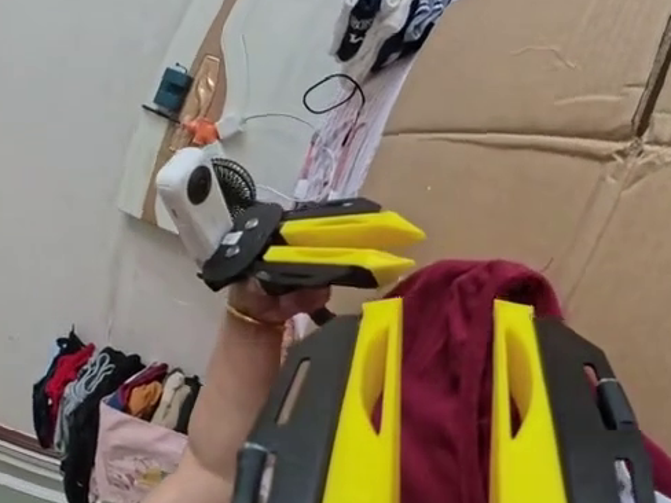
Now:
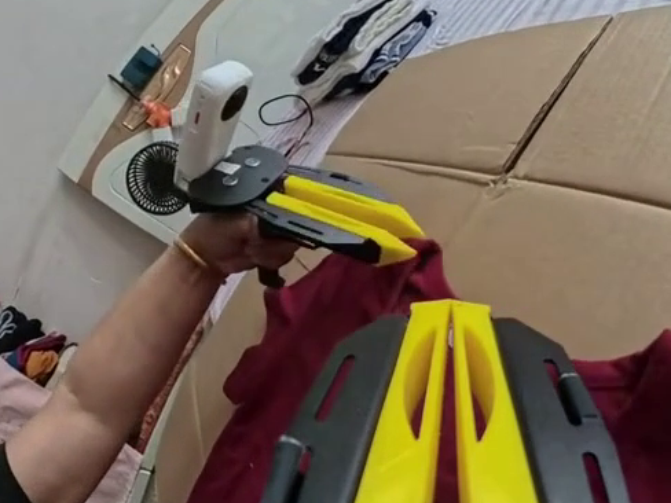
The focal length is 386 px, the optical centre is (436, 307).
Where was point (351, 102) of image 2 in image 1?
[400, 67]
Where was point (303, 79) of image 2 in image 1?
[342, 55]
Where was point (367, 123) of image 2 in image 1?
[419, 91]
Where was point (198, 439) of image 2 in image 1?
hidden
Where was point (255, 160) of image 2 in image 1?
moved
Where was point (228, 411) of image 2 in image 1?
hidden
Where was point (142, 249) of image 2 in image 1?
hidden
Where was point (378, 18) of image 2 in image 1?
out of view
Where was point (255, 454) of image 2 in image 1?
out of view
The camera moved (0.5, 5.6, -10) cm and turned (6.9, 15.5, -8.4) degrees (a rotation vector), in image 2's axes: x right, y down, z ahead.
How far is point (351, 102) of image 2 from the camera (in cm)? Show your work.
Match in image 1: (400, 67)
Lens distortion: too large to triangulate
Depth by eye ≈ 72.6 cm
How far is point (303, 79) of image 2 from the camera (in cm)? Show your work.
Match in image 1: (342, 55)
Lens distortion: too large to triangulate
Depth by eye ≈ 80.8 cm
